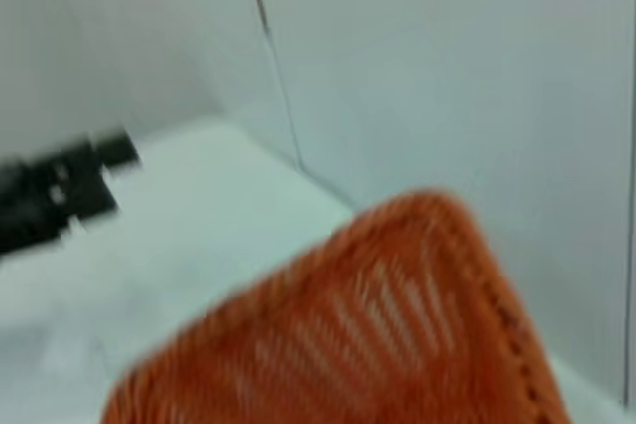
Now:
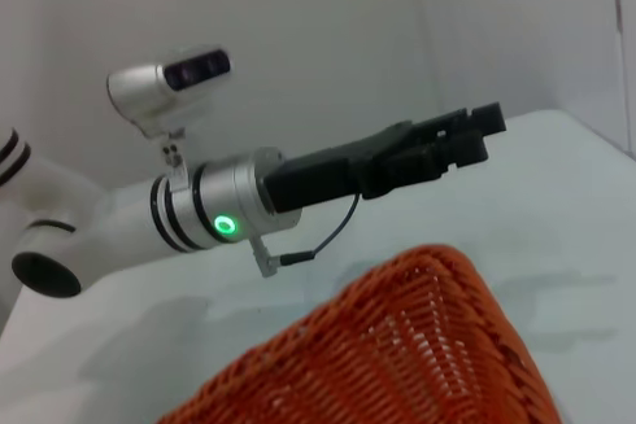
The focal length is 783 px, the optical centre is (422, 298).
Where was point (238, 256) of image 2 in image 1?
out of view
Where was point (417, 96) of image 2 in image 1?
[67, 99]
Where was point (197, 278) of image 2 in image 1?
out of view
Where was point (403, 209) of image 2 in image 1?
[47, 247]
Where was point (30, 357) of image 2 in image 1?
out of view
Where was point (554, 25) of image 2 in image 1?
[201, 25]
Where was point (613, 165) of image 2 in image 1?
[284, 176]
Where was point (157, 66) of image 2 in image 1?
out of view
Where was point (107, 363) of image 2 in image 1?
out of view
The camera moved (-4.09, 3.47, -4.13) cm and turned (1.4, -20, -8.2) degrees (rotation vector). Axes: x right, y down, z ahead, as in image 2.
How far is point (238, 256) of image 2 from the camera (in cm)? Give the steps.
Same point in image 1: out of view, so can't triangulate
Depth ≈ 74.9 cm
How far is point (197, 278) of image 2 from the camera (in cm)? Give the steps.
Same point in image 1: out of view, so can't triangulate
Depth ≈ 72.5 cm
